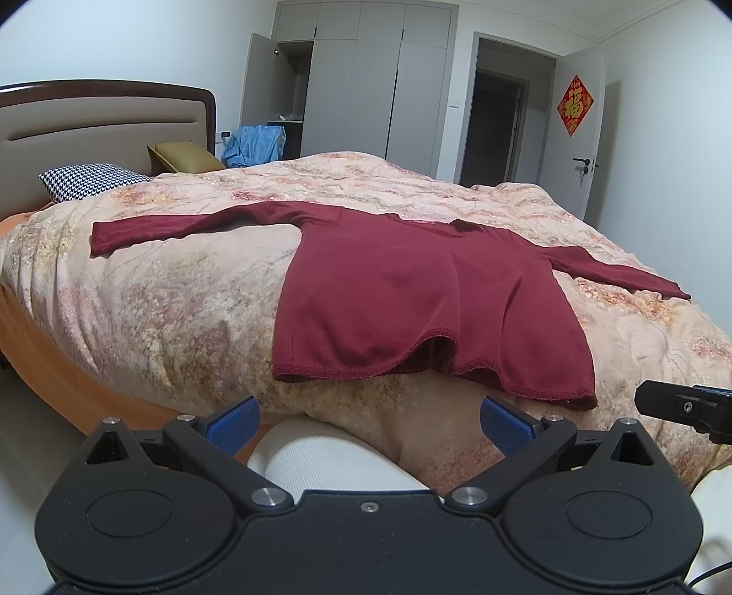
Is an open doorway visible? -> yes
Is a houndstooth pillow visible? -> yes
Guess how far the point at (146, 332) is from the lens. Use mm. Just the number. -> 330
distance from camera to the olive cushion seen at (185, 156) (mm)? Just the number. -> 1569
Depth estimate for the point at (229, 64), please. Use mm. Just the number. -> 2131
